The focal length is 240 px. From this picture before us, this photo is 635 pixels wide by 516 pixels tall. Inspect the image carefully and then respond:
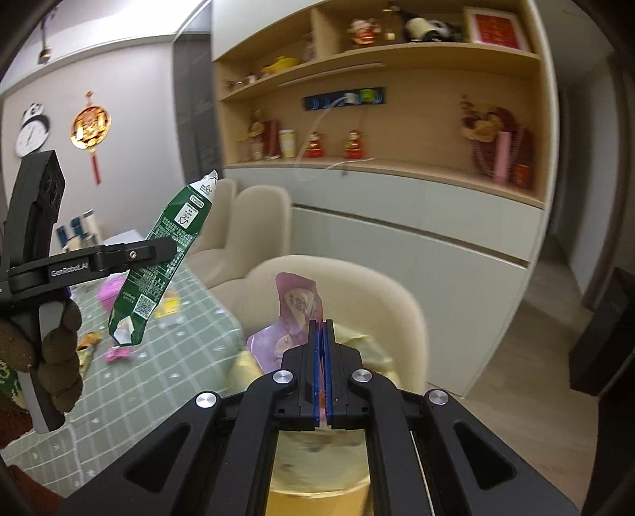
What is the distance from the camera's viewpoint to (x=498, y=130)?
616 mm

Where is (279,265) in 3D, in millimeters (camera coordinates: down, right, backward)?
(-3, -70, -443)

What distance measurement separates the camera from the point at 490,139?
658 mm

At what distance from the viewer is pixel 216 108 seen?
122.5 cm

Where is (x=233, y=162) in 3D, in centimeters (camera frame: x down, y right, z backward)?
(-68.9, -56.1, -145.7)

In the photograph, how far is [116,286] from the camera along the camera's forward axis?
421 millimetres

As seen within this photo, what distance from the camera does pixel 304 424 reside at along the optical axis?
0.065 m

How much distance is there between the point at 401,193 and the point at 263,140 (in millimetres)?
1073

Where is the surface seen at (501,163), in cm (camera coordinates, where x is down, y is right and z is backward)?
(-35.1, 62.0, -60.4)

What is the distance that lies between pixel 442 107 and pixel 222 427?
1.130 m

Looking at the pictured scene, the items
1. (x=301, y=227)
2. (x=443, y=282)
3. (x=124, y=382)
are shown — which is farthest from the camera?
(x=301, y=227)

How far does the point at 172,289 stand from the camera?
1.590 ft

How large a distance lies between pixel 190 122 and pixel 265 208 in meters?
1.313

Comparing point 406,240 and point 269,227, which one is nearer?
point 406,240

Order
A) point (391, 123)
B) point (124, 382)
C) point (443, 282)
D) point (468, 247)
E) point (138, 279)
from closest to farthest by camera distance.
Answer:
point (138, 279), point (124, 382), point (468, 247), point (443, 282), point (391, 123)

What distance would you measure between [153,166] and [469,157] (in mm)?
2347

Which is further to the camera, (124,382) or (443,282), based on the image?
(443,282)

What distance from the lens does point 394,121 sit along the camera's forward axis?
3.031 feet

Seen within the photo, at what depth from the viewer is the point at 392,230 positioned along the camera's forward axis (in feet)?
2.849

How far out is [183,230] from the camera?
0.173 meters

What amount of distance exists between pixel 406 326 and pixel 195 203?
316mm

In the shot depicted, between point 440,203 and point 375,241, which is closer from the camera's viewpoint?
point 440,203

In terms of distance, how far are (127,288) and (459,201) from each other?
2.658 ft
